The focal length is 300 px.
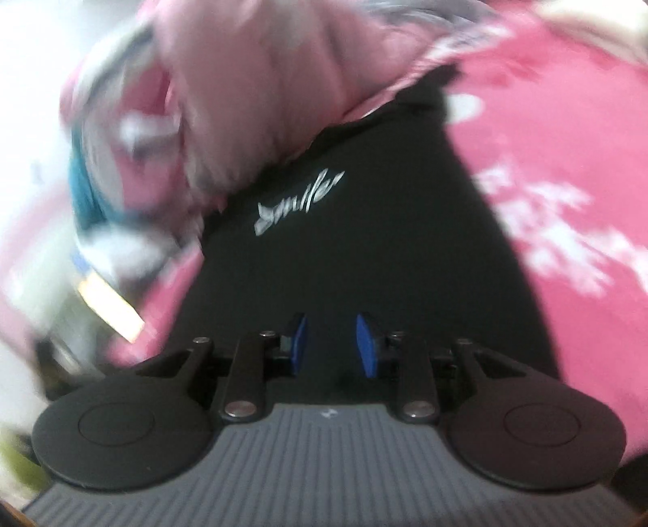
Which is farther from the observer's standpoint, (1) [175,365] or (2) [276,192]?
(2) [276,192]

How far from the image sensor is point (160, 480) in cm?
3.4

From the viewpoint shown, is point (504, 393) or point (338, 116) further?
point (338, 116)

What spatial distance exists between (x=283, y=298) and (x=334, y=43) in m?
0.476

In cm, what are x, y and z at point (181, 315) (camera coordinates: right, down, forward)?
(-24.0, 9.7, 44.0)

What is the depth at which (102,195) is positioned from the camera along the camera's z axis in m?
0.658

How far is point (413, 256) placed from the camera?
0.719ft

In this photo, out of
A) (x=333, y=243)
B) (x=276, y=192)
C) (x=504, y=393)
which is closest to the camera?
(x=504, y=393)

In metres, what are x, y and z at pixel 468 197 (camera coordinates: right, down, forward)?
(0.112, -0.047, 0.223)

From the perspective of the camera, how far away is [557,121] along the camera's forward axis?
0.679ft

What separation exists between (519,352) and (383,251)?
13.9 centimetres

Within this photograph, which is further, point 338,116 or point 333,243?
point 338,116

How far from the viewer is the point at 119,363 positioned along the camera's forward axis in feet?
1.617

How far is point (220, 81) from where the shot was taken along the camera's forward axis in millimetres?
410

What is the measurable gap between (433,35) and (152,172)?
2.564 ft

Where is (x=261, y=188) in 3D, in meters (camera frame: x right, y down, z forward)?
(-0.141, -0.138, 0.598)

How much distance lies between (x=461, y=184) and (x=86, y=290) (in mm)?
767

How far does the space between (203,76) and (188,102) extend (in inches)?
2.12

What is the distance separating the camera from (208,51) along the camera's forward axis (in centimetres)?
36.9

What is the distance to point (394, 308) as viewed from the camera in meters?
0.198

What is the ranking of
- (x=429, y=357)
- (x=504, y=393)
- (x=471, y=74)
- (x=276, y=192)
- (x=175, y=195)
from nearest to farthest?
(x=504, y=393) < (x=429, y=357) < (x=471, y=74) < (x=276, y=192) < (x=175, y=195)

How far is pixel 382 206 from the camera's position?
29.2 centimetres

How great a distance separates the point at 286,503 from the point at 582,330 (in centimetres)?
15.4
